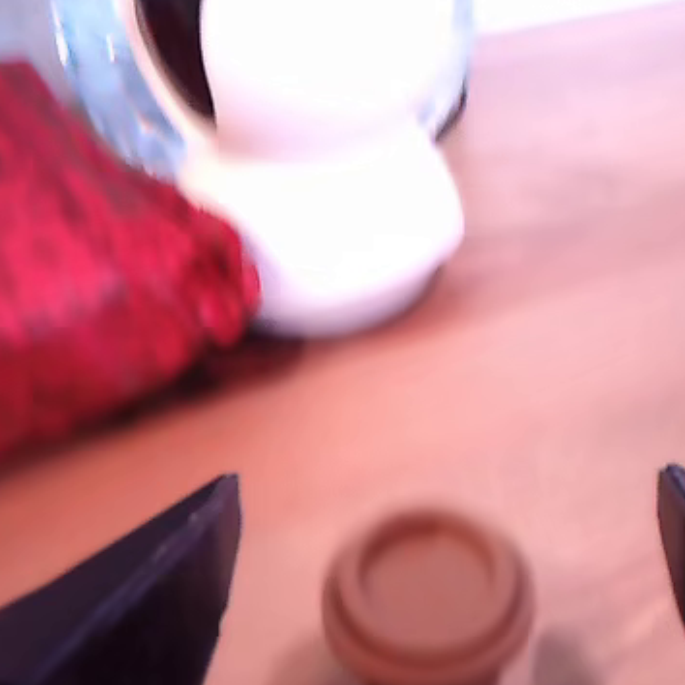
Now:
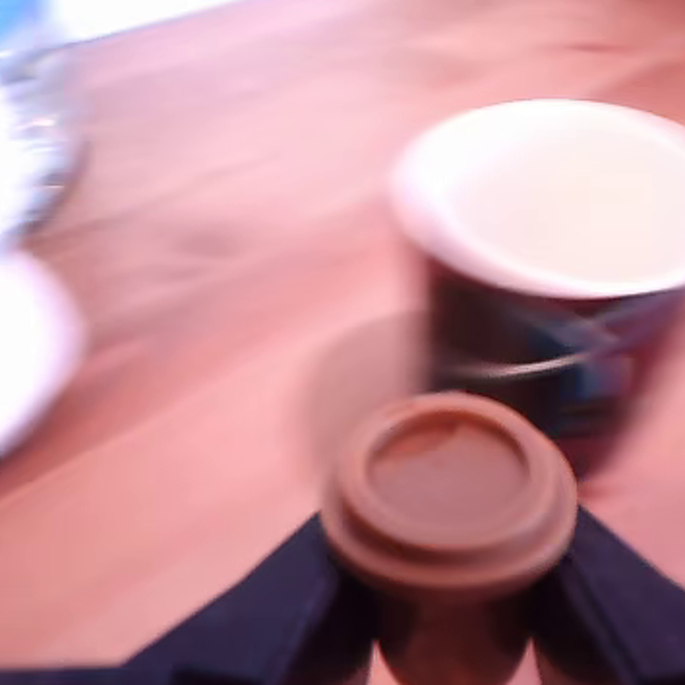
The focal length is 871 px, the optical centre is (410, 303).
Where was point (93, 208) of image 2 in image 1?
[467, 146]
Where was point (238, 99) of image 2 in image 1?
[614, 76]
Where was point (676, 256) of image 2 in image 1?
out of view
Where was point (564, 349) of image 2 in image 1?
out of view
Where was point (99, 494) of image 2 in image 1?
[469, 367]
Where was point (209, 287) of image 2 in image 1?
[585, 215]
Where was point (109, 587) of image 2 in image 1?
[478, 446]
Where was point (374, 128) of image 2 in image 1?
out of view
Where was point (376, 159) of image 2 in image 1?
out of view
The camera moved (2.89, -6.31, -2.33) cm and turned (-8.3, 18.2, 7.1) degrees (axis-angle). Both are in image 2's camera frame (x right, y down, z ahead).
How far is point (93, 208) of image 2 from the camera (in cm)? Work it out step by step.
Same point in image 1: (467, 146)
Lens distortion: small
With the camera's turn undone = (467, 146) rotated by (8.3, -18.2, -7.1) degrees = (152, 14)
Shift in y = 14 - 208 = -194 px
Pixels from centre = 14 - 303 = -289 px
Depth = (focal length * move down - pixels from centre * move ahead) / shift = (871 * (-6.31) - (-289) * (-2.33)) / (-194) = (-5496.01 - 673.37) / (-194) = -6169.38 / (-194) = 31.8 cm
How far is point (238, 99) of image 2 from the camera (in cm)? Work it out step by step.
Same point in image 1: (614, 76)
Lens distortion: small
With the camera's turn undone = (614, 76) rotated by (8.3, -18.2, -7.1) degrees = (298, -67)
Shift in y = -67 - 99 = -166 px
Pixels from centre = -67 - 303 = -370 px
Depth = (focal length * move down - pixels from centre * move ahead) / shift = (871 * (-6.31) - (-370) * (-2.33)) / (-166) = (-5496.01 - 862.1) / (-166) = -6358.11 / (-166) = 38.3 cm
